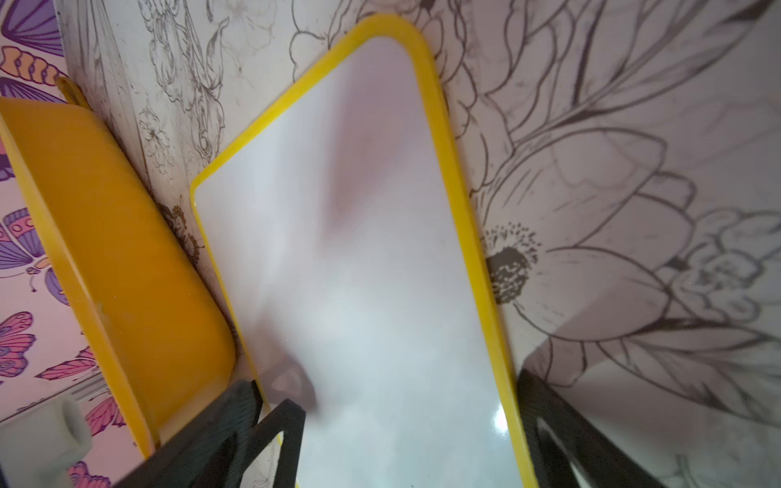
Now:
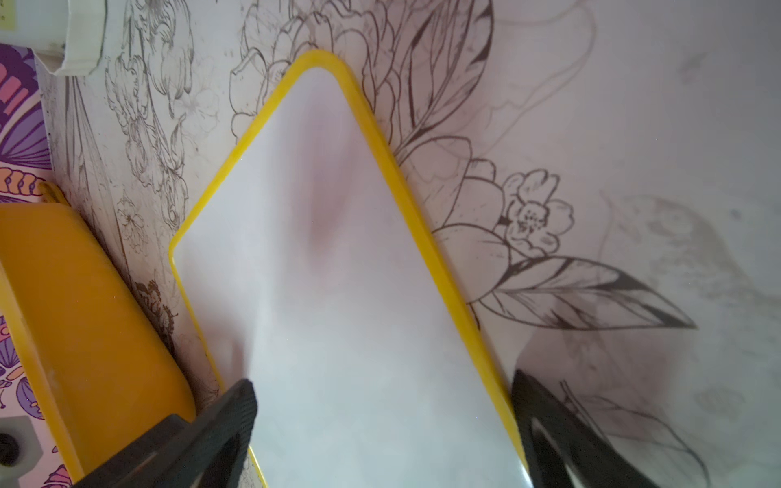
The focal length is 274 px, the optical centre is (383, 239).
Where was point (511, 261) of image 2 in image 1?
[667, 314]
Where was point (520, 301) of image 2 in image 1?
[658, 361]
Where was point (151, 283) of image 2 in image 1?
[177, 209]
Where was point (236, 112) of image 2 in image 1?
[298, 30]
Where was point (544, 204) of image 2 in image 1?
[760, 260]
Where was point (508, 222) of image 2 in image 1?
[683, 267]
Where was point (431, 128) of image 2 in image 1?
[604, 112]
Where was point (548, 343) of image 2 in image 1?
[680, 414]
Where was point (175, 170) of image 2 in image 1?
[210, 89]
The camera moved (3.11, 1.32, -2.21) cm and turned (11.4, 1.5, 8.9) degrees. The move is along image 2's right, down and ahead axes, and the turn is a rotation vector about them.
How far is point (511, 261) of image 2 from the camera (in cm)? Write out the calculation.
Same point in image 1: (667, 314)
Lens distortion: small
With the camera's turn undone = (667, 314) rotated by (-11.4, -1.5, -8.9) degrees = (681, 326)
Shift in x = 681 − 511 = 170 px
Pixels from centre = 681 − 383 = 298 px
Depth = (focal length × move right − pixels from centre × move ahead) ÷ shift = (274 × 3.11 − 298 × (-2.21)) ÷ 170 = (852.14 − (-658.58)) ÷ 170 = 1510.72 ÷ 170 = 8.9 cm
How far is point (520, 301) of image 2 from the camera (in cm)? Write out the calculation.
Same point in image 1: (658, 361)
Lens distortion: small
With the camera's turn undone = (658, 361) rotated by (-11.4, -1.5, -8.9) degrees = (691, 379)
Shift in x = 691 − 520 = 171 px
Pixels from centre = 691 − 383 = 308 px
Depth = (focal length × move right − pixels from centre × move ahead) ÷ shift = (274 × 3.11 − 308 × (-2.21)) ÷ 171 = (852.14 − (-680.68)) ÷ 171 = 1532.82 ÷ 171 = 9.0 cm
